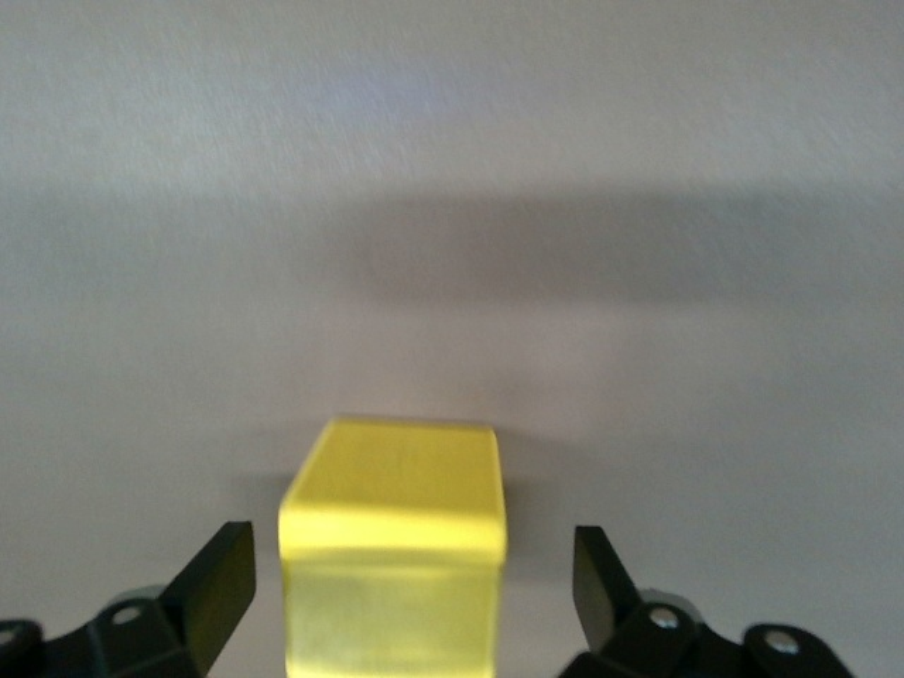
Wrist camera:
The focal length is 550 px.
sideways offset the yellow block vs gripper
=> left by 0.3 cm
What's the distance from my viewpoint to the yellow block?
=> 11.9 cm
